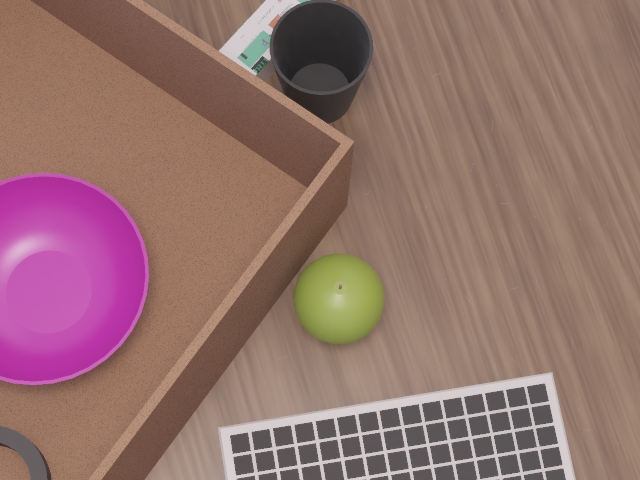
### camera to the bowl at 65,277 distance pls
4.3 ft.

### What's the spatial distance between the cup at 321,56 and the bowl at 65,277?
1.0 ft.

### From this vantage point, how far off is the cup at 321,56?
4.5 ft.

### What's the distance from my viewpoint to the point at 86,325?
4.2 ft.

